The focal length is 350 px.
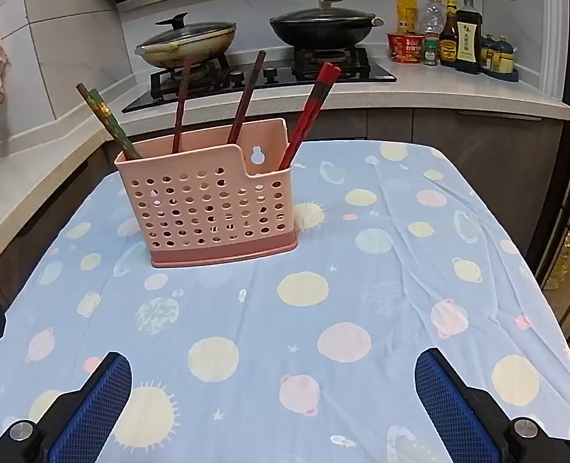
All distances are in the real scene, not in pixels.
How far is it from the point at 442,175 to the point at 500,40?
804 mm

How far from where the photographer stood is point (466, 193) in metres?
0.499

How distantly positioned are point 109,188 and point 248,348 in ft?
1.540

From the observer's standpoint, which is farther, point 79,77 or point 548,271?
point 548,271

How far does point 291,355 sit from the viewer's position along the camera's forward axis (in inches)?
11.91

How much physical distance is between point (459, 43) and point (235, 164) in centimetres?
102.3

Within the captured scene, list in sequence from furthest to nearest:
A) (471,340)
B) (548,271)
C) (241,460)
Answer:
(548,271) → (471,340) → (241,460)

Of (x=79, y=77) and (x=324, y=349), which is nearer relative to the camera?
(x=324, y=349)

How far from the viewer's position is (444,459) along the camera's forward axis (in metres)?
0.205

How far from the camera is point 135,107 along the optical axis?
34.67 inches

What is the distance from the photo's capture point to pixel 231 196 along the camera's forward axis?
37.1 cm

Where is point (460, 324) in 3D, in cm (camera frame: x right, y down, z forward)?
(17.4, 8.8, 30.8)

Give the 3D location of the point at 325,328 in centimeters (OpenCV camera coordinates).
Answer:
(3.8, 9.1, 32.4)

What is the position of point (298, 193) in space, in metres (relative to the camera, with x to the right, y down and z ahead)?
(0.020, -0.057, 0.528)

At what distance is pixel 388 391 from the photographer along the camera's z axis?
26.2cm

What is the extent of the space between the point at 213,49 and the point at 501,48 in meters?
0.922

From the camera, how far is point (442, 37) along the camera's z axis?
1013mm

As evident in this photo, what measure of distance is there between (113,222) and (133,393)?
12.36 inches

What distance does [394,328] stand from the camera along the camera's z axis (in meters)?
0.313

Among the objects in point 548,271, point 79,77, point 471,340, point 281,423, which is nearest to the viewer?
point 281,423

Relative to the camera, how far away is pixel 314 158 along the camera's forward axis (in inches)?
23.68

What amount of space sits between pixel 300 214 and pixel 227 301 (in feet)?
0.564

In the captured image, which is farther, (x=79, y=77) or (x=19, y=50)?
(x=79, y=77)
